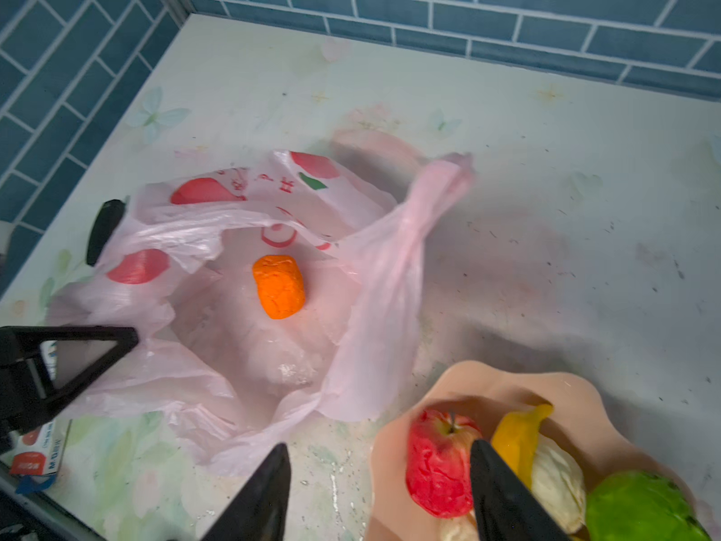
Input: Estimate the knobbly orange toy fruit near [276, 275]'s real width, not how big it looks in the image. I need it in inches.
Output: about 1.9in
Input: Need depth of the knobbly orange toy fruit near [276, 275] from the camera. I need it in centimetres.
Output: about 33.2cm
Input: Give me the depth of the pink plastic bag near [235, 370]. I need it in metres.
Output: about 0.367m
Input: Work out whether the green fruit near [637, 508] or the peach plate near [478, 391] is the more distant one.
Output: the peach plate
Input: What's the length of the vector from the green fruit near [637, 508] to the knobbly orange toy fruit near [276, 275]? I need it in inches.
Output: about 13.6in
